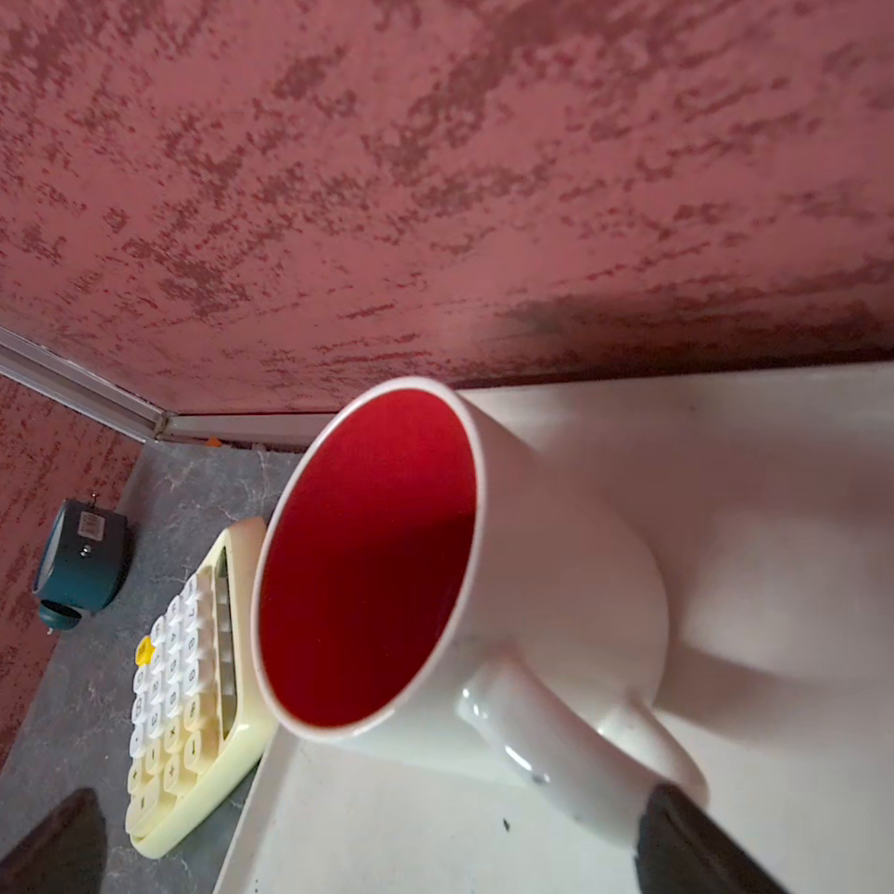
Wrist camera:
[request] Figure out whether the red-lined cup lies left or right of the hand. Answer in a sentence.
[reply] It's right for the red-lined cup.
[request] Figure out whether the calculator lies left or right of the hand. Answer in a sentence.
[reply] It's left for the calculator.
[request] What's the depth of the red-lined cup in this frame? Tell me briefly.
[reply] Depth: 11.5 cm.
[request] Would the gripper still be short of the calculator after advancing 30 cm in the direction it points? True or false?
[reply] False.
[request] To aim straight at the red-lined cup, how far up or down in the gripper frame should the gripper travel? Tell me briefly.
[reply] Around 1.4 cm up, I think.
